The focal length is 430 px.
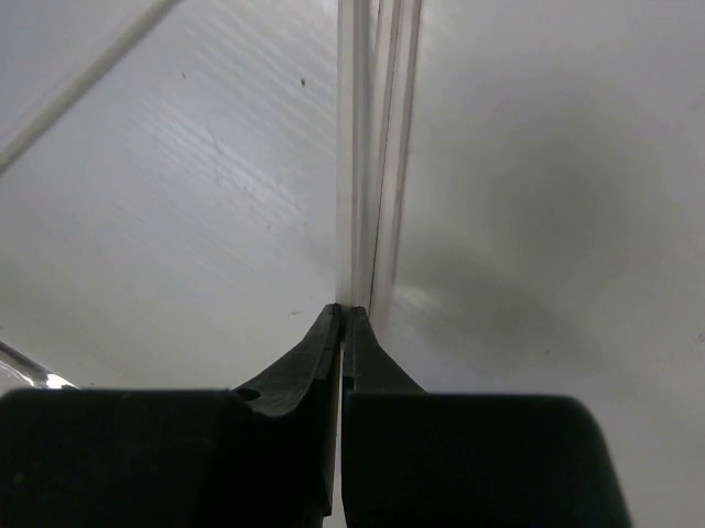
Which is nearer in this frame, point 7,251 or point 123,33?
point 123,33

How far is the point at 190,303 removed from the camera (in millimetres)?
183

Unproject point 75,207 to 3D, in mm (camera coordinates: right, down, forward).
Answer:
(-116, -22, 174)

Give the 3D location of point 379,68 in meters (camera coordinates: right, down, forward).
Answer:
(0.006, -0.061, 0.137)

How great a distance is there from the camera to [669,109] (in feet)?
0.42

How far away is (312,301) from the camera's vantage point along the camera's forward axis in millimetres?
174

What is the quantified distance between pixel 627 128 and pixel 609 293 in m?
0.06

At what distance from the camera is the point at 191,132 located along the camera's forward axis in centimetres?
15.4

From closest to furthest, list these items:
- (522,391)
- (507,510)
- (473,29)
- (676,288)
(507,510), (473,29), (676,288), (522,391)

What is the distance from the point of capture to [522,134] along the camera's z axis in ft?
0.45

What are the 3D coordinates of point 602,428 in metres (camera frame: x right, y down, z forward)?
(0.098, 0.069, 0.175)

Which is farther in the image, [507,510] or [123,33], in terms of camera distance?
[123,33]

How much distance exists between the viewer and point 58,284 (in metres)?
0.19

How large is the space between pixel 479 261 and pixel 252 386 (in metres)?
0.10

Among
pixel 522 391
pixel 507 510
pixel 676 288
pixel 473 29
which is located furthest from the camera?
pixel 522 391

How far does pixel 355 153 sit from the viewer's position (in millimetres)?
148

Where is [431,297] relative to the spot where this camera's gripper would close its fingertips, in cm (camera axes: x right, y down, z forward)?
(3.2, -0.5, 1.6)

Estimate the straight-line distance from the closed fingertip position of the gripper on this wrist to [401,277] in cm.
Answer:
2.8

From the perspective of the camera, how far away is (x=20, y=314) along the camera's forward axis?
20.1cm

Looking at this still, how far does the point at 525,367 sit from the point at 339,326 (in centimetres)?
8.9

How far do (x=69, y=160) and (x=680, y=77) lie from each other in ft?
0.69

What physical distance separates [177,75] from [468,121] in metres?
0.10

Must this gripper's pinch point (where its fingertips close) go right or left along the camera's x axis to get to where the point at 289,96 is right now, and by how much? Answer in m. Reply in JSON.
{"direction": "left", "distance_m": 0.019}

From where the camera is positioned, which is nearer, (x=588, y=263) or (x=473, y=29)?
(x=473, y=29)

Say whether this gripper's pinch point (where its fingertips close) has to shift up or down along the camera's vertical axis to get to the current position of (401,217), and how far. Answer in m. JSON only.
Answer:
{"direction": "up", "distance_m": 0.035}

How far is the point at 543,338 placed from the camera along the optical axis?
164mm

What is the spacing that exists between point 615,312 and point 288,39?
0.484 ft
